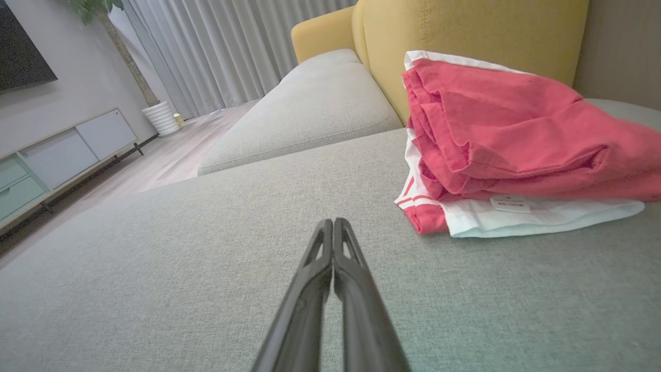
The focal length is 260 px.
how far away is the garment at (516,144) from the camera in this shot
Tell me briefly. Close to 0.18 m.
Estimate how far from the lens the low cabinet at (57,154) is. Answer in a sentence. It's about 1.86 m away.
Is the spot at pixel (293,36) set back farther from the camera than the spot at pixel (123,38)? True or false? false
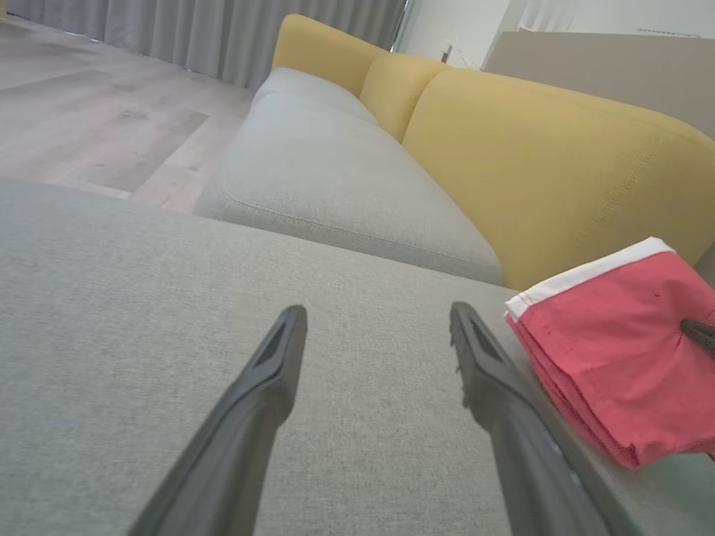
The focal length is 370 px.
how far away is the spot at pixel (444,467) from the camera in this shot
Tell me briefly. Close to 0.21 m.
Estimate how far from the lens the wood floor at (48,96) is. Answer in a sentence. It's about 1.60 m away.
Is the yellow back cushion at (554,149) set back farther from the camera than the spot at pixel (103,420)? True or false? true
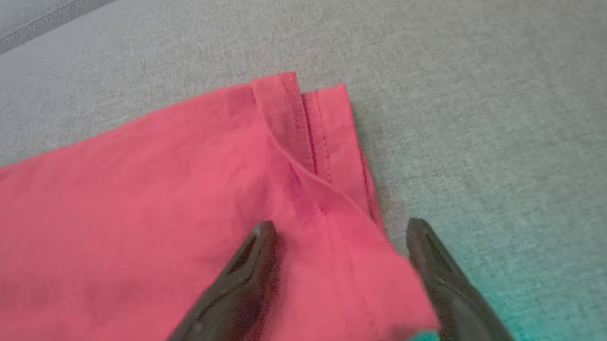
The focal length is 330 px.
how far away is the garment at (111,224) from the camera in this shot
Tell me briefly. Close to 0.13 m.
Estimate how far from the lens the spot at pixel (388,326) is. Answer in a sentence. It's about 0.08 m away.
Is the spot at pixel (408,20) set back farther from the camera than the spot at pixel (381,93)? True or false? true
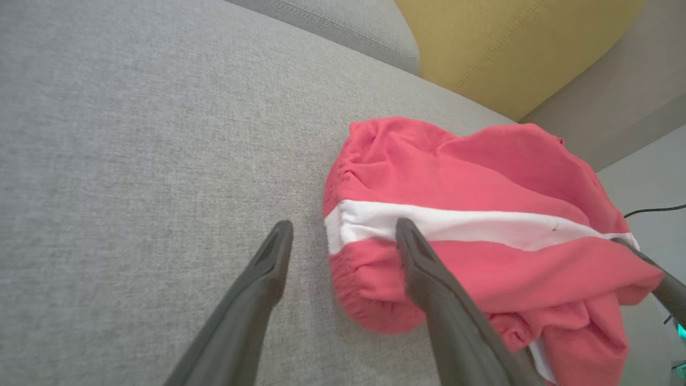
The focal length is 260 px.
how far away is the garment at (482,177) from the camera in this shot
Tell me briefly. Close to 0.16 m.
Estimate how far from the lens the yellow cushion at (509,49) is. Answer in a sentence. It's about 0.48 m away.
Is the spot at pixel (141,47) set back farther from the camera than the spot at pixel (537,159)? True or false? false
